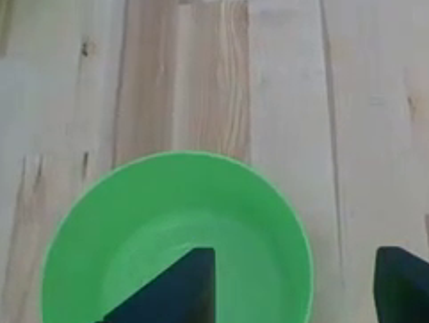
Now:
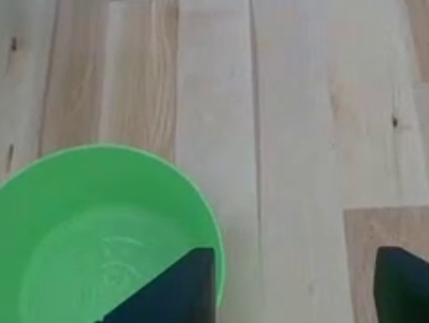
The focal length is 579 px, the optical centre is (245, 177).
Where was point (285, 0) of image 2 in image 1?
[357, 0]
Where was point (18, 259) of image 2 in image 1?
[99, 265]
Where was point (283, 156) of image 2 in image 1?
[361, 159]
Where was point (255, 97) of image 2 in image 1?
[330, 99]
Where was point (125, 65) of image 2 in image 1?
[196, 68]
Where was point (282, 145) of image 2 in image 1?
[359, 148]
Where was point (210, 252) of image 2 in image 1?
on the gripper
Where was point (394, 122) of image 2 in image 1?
out of view
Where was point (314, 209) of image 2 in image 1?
[395, 214]
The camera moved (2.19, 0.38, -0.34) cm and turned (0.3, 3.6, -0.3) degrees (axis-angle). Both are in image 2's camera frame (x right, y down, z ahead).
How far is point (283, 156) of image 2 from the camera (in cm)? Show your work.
Match in image 1: (361, 159)
Lens distortion: small
Without the rotation = (361, 159) rotated by (-0.3, -3.6, 0.3) degrees = (324, 163)
Shift in x = 324 - 283 = 41 px
Pixels from centre = 324 - 245 = 79 px
Depth = (focal length × move right - pixels from centre × move ahead) / shift = (579 × 2.19 - 79 × (-0.34)) / 41 = (1268.01 - (-26.86)) / 41 = 1294.87 / 41 = 31.6 cm
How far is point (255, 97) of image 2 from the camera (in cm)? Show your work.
Match in image 1: (330, 99)
Lens distortion: small
Without the rotation = (330, 99) rotated by (-0.3, -3.6, 0.3) degrees = (293, 103)
Shift in x = 293 - 255 = 38 px
Pixels from centre = 293 - 245 = 48 px
Depth = (focal length × move right - pixels from centre × move ahead) / shift = (579 × 2.19 - 48 × (-0.34)) / 38 = (1268.01 - (-16.32)) / 38 = 1284.33 / 38 = 33.8 cm
